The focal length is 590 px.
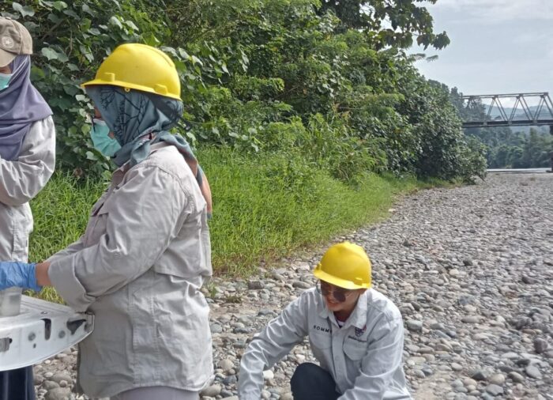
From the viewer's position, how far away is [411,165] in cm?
1788

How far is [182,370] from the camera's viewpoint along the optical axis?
1.63 m

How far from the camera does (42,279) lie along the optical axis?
61.5 inches

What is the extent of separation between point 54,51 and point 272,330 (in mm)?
3383

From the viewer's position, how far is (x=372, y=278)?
593 centimetres

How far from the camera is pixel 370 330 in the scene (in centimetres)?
237

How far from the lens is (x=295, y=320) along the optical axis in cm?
258

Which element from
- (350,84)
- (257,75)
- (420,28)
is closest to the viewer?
(257,75)

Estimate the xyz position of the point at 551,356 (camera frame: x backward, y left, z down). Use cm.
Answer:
(-401, -188, 106)

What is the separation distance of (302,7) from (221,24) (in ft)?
12.9

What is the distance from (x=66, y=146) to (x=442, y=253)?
15.7 feet

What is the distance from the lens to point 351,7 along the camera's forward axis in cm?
1530

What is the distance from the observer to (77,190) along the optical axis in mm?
4980

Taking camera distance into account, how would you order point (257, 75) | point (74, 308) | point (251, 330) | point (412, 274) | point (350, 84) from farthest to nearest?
point (350, 84)
point (257, 75)
point (412, 274)
point (251, 330)
point (74, 308)

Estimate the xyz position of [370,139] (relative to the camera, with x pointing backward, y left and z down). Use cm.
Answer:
(-1331, -214, -137)

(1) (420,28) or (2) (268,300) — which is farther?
(1) (420,28)

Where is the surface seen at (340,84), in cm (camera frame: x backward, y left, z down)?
(-1230, -135, -240)

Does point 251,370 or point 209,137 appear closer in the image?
point 251,370

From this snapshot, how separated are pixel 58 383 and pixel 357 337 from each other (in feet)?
5.74

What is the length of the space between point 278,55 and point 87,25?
6375 millimetres

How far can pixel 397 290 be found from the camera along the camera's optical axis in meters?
5.59

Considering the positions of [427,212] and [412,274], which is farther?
[427,212]

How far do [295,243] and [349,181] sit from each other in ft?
14.7
